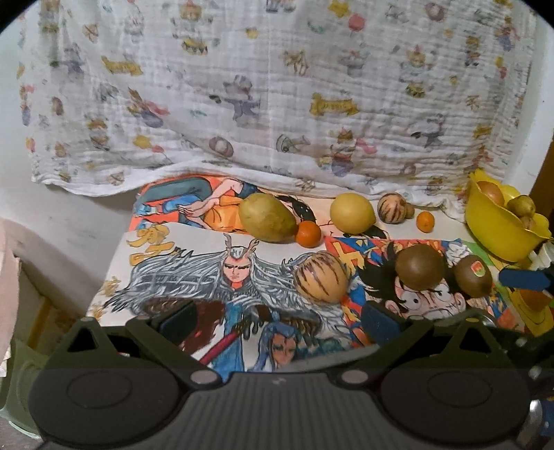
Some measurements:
Trimming the picture from its right side, which would disappear sooner: the brown round fruit at pixel (420,267) or the striped tan melon?
a: the striped tan melon b: the brown round fruit

b

Of the green-yellow mango or the brown round fruit at pixel (420,267), which one would someone be wrong to call the one on the left in this photo?
a: the brown round fruit b: the green-yellow mango

a

